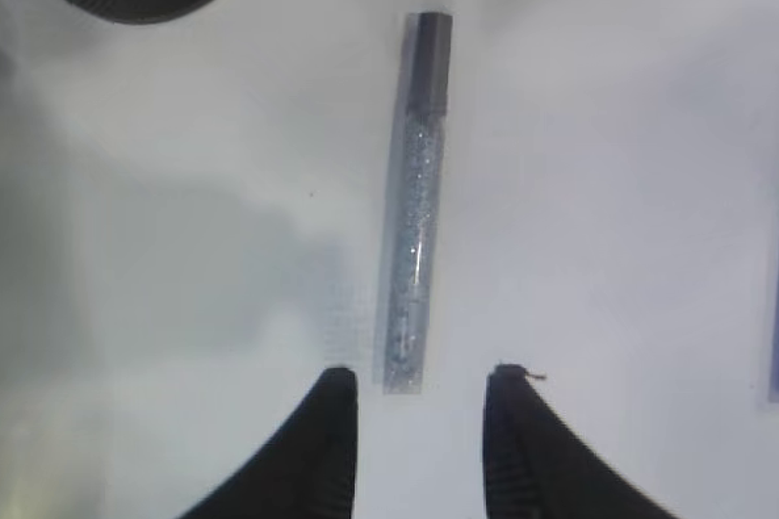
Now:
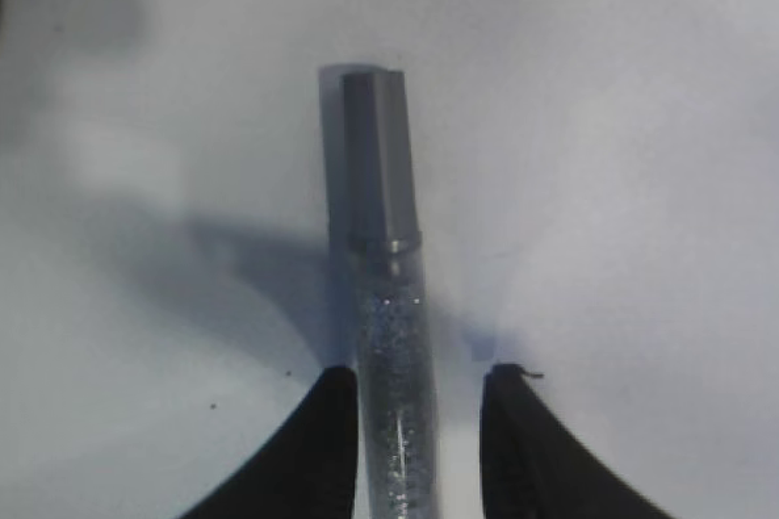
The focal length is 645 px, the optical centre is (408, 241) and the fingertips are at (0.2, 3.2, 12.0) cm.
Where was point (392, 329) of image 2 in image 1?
[424, 154]
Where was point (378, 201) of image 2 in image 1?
[428, 82]
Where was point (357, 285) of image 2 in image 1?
[408, 129]
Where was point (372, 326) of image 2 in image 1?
[413, 150]
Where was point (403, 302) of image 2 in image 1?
[432, 140]
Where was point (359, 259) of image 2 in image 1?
[411, 115]
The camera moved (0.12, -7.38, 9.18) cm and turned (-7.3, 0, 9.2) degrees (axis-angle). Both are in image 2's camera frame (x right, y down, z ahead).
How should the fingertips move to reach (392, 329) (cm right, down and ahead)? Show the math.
Match in image 1: (424, 154)
Lens distortion: small
With the camera's turn undone = (424, 154) rotated by (7.3, 0, -9.2) degrees = (403, 67)
Disparity in y = 67 - 329 = -262 px
Pixels from centre = 67 - 241 = -174 px
Depth = (focal length × move down - pixels from centre × move ahead) / disparity = (645 × (-7.38) - (-174) × 9.18) / (-262) = (-4760.1 - (-1597.32)) / (-262) = -3162.78 / (-262) = 12.1 cm
Right of the camera = (x - centre x) × depth / focal length = (392 - 408) × 12.1 / 645 = -0.3 cm
Down from the camera = (y - centre y) × depth / focal length = (329 - 241) × 12.1 / 645 = 1.7 cm
Offset = (right, down, depth) - fingertips = (-0.3, 1.7, 12.1) - (0.2, 3.2, 12.0) = (-0.5, -1.5, 0.1) cm
Would closing now pinch that exact spot? maybe
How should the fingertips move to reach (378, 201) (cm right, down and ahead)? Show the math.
Match in image 1: (428, 82)
Lens distortion: small
With the camera's turn undone = (428, 82) rotated by (7.3, 0, -9.2) degrees = (395, -9)
Disparity in y = -9 - 201 = -210 px
Pixels from centre = -9 - 241 = -250 px
Depth = (focal length × move down - pixels from centre × move ahead) / disparity = (645 × (-7.38) - (-250) × 9.18) / (-210) = (-4760.1 - (-2295)) / (-210) = -2465.1 / (-210) = 11.7 cm
Right of the camera = (x - centre x) × depth / focal length = (378 - 408) × 11.7 / 645 = -0.5 cm
Down from the camera = (y - centre y) × depth / focal length = (201 - 241) × 11.7 / 645 = -0.7 cm
Offset = (right, down, depth) - fingertips = (-0.5, -0.7, 11.7) - (0.2, 3.2, 12.0) = (-0.7, -3.9, -0.3) cm
Would closing now pinch that exact spot? no
